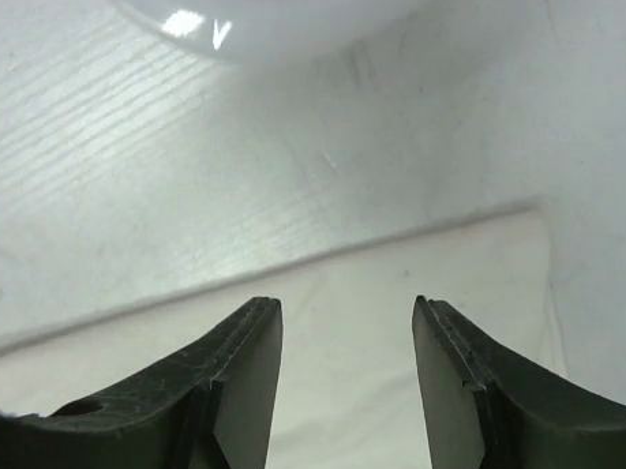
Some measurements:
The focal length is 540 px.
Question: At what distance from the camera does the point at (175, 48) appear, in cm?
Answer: About 19.9 cm.

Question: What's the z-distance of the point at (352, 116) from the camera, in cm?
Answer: About 21.3 cm.

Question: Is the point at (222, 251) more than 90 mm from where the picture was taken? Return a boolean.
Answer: True

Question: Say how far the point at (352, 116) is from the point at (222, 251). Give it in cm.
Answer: About 7.8 cm.

